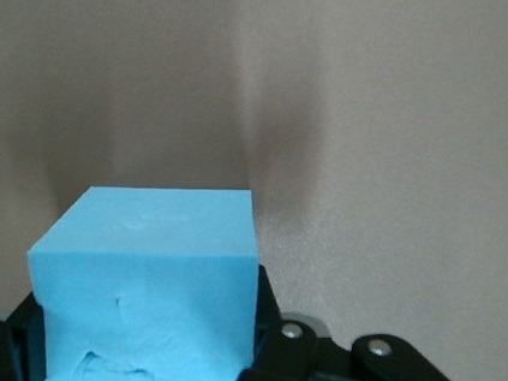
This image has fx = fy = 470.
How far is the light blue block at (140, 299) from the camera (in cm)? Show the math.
Actual size ≈ 5.8 cm
Endpoints: (37, 299), (255, 299)
Apparent size = 255 - 37 = 218 px
Depth = focal length × actual size / apparent size = 470 × 5.8 / 218 = 12.5 cm
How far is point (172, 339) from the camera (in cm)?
12.4
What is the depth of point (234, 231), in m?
0.134
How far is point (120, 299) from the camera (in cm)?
12.2
